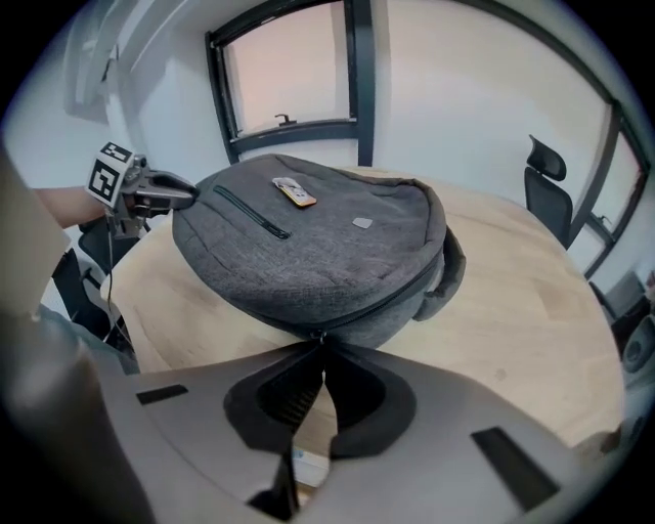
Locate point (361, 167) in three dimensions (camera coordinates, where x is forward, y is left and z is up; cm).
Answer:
(53.2, -13.2, 37.4)

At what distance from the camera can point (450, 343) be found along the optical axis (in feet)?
0.35

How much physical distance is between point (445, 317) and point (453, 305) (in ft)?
0.06

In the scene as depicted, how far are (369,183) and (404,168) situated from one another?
645 mm

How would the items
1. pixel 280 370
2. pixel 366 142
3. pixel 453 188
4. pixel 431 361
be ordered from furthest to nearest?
pixel 366 142 → pixel 453 188 → pixel 431 361 → pixel 280 370

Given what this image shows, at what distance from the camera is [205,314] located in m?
0.14

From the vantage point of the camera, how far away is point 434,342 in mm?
110

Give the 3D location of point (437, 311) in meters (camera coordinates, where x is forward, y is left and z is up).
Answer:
(0.129, -0.107, -0.046)

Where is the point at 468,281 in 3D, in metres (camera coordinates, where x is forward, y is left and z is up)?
(0.147, -0.168, -0.021)

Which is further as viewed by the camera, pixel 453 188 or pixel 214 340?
pixel 453 188

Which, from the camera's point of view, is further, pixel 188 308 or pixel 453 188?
pixel 453 188

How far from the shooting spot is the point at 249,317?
141 mm

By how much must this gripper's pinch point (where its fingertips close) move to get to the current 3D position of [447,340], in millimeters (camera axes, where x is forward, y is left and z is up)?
(2, -114, -14)

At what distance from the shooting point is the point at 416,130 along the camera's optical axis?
54.2 cm

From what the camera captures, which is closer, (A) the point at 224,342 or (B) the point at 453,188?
(A) the point at 224,342

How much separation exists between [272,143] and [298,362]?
3.578 ft

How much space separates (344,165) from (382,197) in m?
0.71

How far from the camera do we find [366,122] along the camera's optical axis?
0.55 m

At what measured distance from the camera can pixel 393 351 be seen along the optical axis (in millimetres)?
113

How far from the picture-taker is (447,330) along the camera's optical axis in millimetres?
115

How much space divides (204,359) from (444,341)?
0.22 metres

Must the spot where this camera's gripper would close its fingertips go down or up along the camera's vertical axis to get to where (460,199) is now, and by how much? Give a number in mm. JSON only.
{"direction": "up", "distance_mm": 225}

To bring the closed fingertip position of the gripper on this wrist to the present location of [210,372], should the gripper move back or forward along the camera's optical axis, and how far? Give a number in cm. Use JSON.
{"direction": "back", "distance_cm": 5.6}

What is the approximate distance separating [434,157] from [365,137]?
36.0 centimetres

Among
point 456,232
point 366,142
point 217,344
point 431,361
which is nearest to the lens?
point 431,361

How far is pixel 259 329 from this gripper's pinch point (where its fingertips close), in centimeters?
6.4

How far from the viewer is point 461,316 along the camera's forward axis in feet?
0.40
